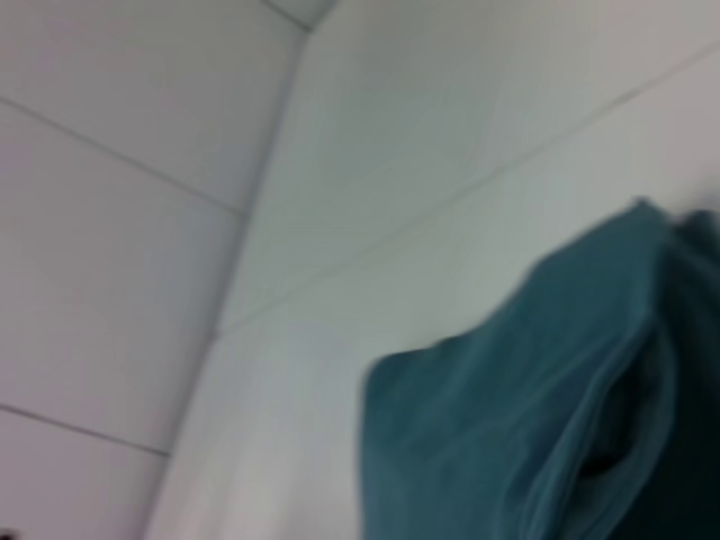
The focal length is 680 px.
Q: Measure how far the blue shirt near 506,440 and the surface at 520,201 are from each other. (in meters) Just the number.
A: 0.180
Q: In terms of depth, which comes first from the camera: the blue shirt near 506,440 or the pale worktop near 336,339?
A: blue shirt
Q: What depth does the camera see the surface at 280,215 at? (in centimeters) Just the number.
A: 98.2
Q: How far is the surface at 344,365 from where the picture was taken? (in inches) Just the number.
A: 24.4
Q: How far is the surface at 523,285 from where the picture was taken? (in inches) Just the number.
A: 17.0
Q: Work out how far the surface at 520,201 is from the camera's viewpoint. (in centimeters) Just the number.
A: 49.0
